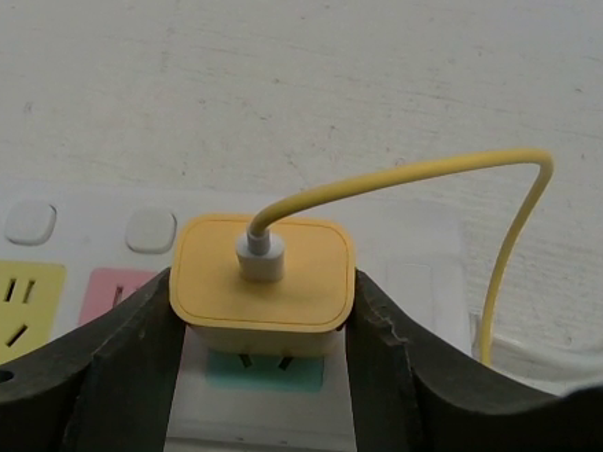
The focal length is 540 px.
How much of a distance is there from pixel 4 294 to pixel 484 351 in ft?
0.510

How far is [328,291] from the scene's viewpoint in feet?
0.400

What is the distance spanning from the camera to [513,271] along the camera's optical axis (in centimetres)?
19.1

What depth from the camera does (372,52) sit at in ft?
0.763

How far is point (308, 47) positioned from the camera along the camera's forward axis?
23.3 centimetres

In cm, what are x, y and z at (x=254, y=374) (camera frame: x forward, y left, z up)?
(16.1, 1.4, -4.4)

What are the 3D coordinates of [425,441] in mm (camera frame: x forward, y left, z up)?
(66, -15, -26)

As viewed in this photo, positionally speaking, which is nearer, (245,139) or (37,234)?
(37,234)

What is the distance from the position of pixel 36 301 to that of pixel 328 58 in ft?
0.491

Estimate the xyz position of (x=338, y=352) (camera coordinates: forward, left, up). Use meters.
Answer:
(0.163, -0.011, -0.038)

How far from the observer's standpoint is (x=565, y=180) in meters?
0.207

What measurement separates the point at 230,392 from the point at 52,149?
0.121 m

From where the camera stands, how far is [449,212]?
198 mm

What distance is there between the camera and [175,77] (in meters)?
0.225

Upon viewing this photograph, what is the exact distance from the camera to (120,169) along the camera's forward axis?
20.5cm

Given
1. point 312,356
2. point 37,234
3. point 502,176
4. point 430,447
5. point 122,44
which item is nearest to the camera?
point 430,447

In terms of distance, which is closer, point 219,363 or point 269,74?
point 219,363

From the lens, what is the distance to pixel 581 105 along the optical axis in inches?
8.76

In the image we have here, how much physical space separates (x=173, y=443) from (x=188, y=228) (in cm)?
7.7

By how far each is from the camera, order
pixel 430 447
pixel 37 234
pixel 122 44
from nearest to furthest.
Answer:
pixel 430 447, pixel 37 234, pixel 122 44

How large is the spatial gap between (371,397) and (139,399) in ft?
0.145

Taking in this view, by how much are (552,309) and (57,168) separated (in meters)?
0.189

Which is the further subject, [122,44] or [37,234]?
[122,44]
